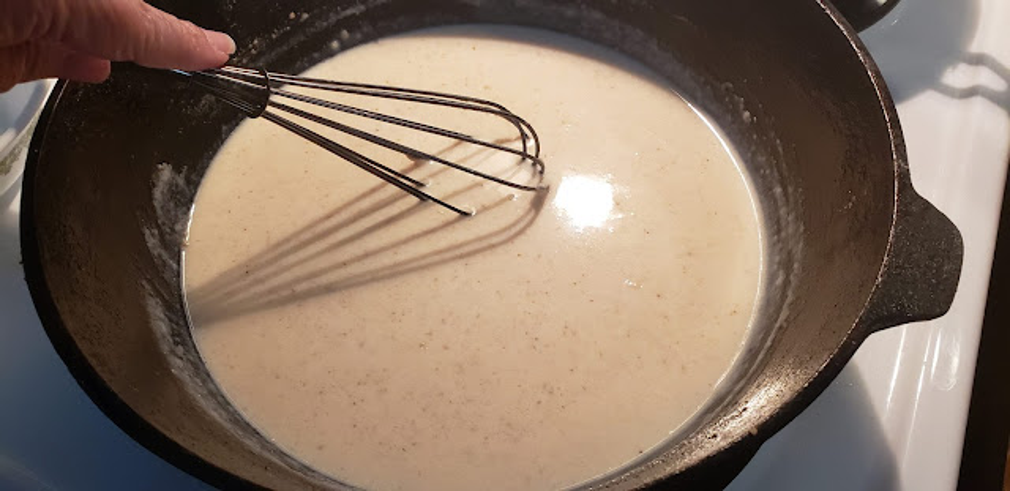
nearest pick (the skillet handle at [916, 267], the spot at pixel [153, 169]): the skillet handle at [916, 267]
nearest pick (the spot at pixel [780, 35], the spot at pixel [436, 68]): the spot at pixel [780, 35]
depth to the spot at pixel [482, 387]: 18 inches
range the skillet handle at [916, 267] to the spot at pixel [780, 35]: 5 inches
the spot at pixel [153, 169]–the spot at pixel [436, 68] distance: 5 inches
